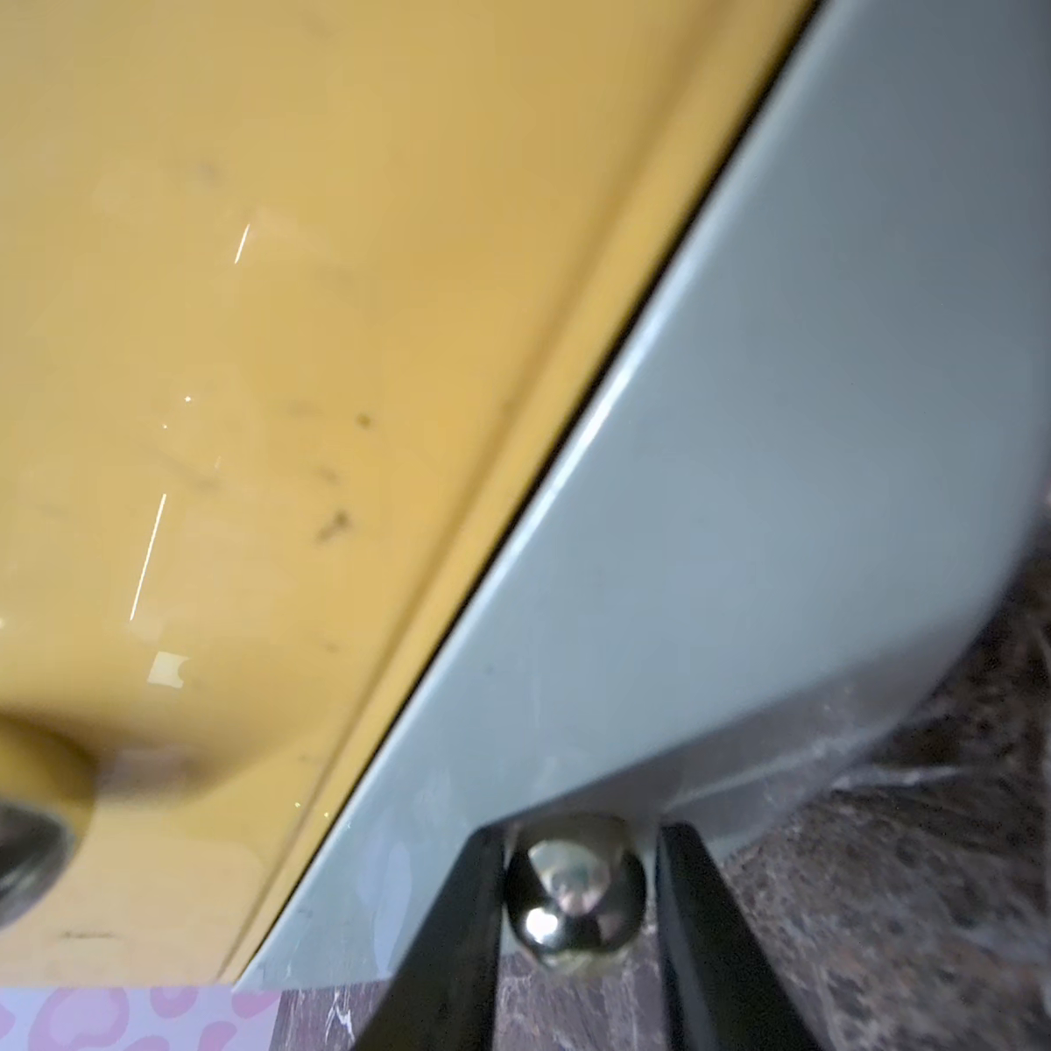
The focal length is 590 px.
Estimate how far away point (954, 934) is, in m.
0.099
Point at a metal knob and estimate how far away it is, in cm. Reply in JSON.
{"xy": [574, 885], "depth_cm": 8.1}
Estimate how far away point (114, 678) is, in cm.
6.6
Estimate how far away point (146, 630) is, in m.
0.062
